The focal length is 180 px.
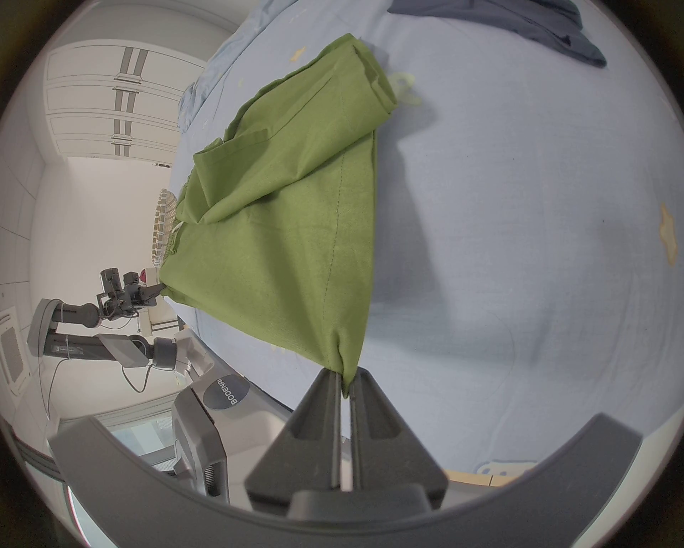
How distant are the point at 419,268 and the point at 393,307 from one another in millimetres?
28

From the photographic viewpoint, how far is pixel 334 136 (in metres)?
0.099

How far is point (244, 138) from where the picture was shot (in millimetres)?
150

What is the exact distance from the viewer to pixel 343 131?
96 mm

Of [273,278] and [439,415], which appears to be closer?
[439,415]

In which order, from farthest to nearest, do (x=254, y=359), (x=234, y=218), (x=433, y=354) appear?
(x=254, y=359) > (x=234, y=218) > (x=433, y=354)

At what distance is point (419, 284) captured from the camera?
0.099m

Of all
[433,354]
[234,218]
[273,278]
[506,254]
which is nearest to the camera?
[506,254]

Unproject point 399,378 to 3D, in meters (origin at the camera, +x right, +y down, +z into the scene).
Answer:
(0.037, 0.068, 0.107)

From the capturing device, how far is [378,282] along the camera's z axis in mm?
114

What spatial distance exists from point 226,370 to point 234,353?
65 millimetres

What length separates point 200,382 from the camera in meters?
0.236

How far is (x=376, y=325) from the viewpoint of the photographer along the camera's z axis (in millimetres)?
116

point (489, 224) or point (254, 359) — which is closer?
point (489, 224)

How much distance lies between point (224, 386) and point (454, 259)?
0.333 m

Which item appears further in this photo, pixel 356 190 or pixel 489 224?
pixel 356 190

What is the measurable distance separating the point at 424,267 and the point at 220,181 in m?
0.210

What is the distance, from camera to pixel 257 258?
143 millimetres

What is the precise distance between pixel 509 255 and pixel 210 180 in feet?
0.831

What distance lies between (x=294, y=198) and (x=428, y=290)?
114mm

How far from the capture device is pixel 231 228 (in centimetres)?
17.5

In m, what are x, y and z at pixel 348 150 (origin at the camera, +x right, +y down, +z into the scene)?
(0.005, -0.081, 0.108)

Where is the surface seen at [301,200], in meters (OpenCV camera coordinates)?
(-0.029, -0.054, 0.129)
